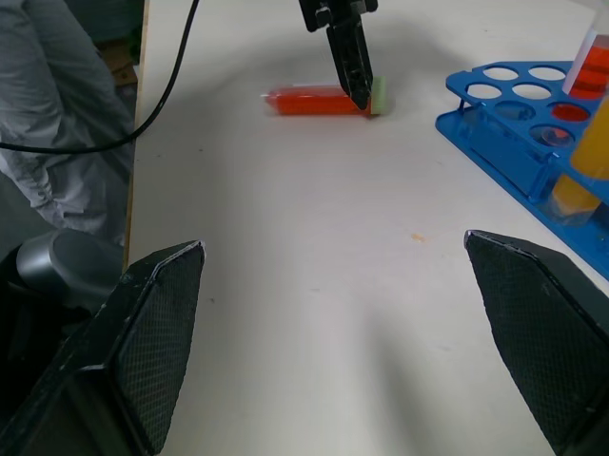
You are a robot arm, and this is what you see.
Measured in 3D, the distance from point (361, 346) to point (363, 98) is 0.218 m.
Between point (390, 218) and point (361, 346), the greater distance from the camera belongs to point (390, 218).
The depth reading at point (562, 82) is 0.301 m.
